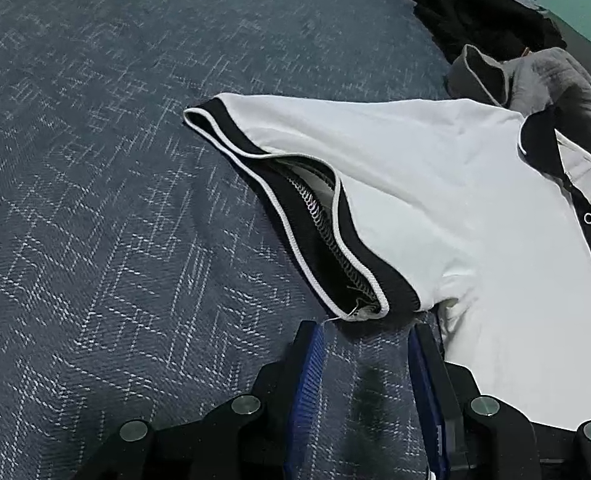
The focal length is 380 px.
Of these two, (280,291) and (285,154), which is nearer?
(280,291)

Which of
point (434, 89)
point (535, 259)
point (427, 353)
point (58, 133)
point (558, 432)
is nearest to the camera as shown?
point (558, 432)

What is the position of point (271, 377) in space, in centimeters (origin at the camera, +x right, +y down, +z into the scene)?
(-0.7, 3.5, 9.3)

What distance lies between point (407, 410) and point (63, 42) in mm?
274

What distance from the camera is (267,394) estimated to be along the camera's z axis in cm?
8.6

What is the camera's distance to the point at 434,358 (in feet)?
0.310

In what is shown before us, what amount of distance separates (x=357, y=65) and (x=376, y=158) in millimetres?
139

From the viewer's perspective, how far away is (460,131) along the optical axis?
279 millimetres

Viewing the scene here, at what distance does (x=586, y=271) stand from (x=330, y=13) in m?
0.369

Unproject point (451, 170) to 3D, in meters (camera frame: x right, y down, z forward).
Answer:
(0.107, -0.048, 0.243)

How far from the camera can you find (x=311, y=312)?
0.150m

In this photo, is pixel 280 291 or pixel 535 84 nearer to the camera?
pixel 280 291

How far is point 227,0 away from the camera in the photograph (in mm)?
290

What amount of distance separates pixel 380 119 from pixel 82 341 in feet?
0.716

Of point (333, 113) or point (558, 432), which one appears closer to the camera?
point (558, 432)

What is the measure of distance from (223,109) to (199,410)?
0.140m

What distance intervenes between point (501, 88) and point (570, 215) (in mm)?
165

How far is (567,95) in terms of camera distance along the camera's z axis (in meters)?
0.374

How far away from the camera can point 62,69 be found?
0.167 m

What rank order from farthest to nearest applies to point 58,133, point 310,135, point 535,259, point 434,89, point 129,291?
point 434,89 → point 535,259 → point 310,135 → point 58,133 → point 129,291

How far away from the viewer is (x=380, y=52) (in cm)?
34.2

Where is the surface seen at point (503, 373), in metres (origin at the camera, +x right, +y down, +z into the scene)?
(0.105, 0.071, 0.166)

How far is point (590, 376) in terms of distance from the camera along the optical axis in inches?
7.46
